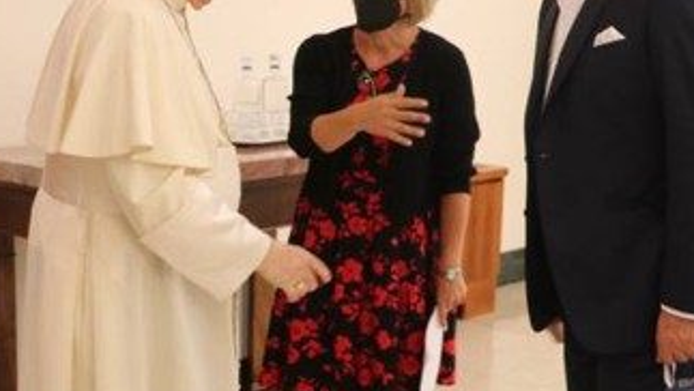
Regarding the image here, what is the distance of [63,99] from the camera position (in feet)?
6.37

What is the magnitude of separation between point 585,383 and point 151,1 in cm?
102

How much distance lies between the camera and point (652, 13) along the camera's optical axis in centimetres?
188

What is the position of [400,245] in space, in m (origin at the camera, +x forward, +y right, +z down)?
(2.66, 0.12, 0.11)

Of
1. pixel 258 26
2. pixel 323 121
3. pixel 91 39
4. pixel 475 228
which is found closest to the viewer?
pixel 91 39

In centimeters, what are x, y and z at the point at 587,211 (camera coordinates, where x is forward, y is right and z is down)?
(200, 39, 3)

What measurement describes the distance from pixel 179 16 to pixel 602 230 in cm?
80

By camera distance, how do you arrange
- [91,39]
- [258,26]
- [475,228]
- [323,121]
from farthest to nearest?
[475,228], [258,26], [323,121], [91,39]

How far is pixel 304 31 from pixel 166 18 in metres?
2.17

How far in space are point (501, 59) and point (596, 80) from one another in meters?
3.36

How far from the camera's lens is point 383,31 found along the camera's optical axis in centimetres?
261

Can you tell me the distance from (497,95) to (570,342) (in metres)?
3.24

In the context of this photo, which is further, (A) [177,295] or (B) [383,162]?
(B) [383,162]

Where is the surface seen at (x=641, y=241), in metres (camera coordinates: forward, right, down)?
(1.96, 0.47, 0.07)

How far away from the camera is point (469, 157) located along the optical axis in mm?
2712

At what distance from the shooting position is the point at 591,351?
2.04 m

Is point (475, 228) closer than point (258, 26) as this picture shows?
No

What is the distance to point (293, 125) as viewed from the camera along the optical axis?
2.69 meters

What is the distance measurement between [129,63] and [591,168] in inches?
30.4

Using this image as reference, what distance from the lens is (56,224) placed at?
6.66ft

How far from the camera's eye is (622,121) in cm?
194

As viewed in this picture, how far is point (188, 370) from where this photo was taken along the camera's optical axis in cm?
207

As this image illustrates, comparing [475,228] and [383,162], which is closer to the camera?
[383,162]
